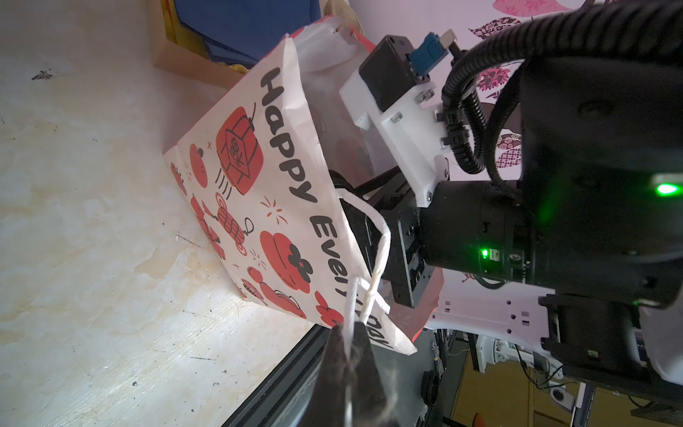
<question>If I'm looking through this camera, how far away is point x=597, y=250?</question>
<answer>approximately 8.8 cm</answer>
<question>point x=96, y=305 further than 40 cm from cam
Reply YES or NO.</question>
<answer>NO</answer>
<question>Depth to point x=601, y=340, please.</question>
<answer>approximately 25.5 cm</answer>
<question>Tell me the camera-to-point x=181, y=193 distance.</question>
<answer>approximately 29.5 cm</answer>
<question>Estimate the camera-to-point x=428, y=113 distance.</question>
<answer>approximately 15.0 cm</answer>
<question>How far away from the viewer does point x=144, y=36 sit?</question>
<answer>approximately 27.8 cm</answer>
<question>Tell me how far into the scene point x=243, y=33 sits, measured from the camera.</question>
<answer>approximately 31.2 cm</answer>
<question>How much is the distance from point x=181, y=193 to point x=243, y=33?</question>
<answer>approximately 20.8 cm</answer>
